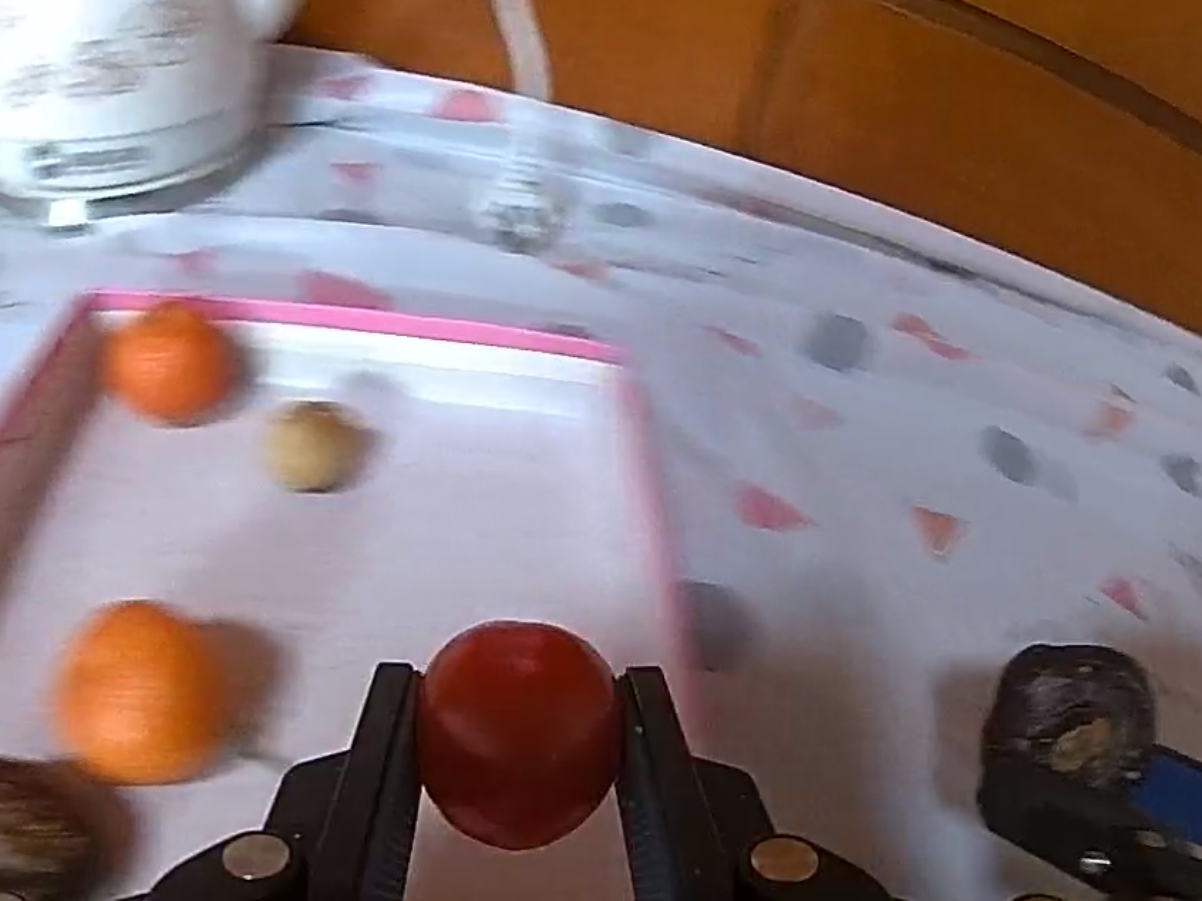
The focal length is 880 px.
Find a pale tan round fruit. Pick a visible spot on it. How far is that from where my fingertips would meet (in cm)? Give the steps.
Where the fingertips would meet: pixel (510, 686), depth ~ 13.1 cm
Pale tan round fruit: pixel (310, 439), depth ~ 24.5 cm
Ahead = object depth - fingertip depth = 24.5 - 13.1 = 11.4 cm
Right of the fingertips ~ -5.7 cm
Down from the fingertips ~ -4.0 cm
Total distance = sqrt(ahead**2 + right**2 + down**2) = sqrt(11.4**2 + (-5.7)**2 + (-4.0)**2) = 13.4 cm
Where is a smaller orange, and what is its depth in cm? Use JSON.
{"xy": [137, 696], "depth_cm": 16.1}
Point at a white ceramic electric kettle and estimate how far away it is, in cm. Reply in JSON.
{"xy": [105, 60], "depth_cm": 31.2}
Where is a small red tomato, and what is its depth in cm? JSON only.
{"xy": [517, 709], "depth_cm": 10.6}
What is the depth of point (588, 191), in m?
0.456
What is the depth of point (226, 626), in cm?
21.5
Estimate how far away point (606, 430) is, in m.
0.288
